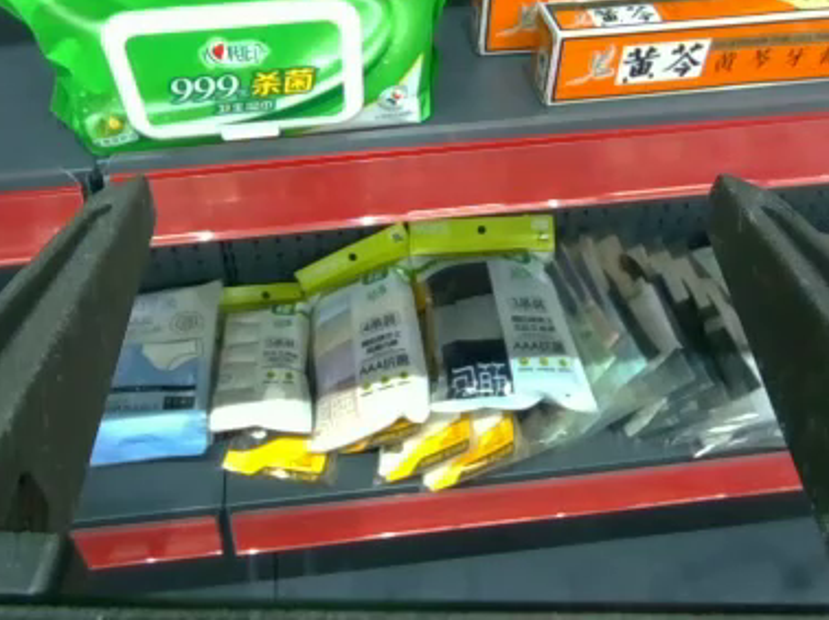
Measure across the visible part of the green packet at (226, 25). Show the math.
Actual span ≈ 18.8 cm
Edges: (40, 45), (443, 2)
Apparent span = √((443 - 40)² + (45 - 2)²) = 405 px
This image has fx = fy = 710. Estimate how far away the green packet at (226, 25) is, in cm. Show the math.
Distance = focal length × actual span / apparent span = 710 × 18.8 / 405 = 33.0 cm
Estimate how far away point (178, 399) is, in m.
0.718
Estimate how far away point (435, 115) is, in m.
0.395
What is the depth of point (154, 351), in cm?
75.6
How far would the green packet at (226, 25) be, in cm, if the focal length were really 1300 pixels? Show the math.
Distance = focal length × actual span / apparent span = 1300 × 18.8 / 405 = 60.3 cm
